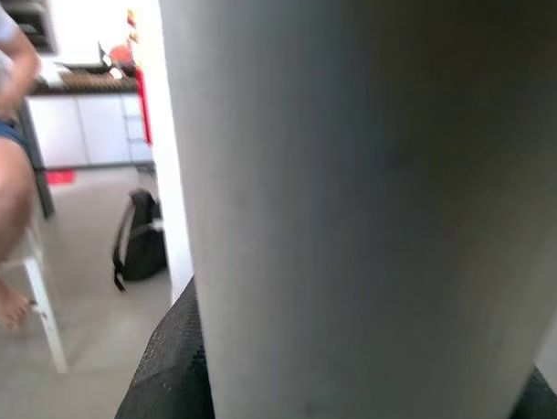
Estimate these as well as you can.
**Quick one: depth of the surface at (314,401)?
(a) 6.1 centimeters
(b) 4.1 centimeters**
(a) 6.1 centimeters

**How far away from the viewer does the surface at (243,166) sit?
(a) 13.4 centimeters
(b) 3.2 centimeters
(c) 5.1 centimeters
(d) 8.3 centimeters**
(c) 5.1 centimeters

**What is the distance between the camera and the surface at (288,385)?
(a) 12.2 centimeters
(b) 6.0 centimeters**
(b) 6.0 centimeters

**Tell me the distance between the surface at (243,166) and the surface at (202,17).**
2.0 centimeters

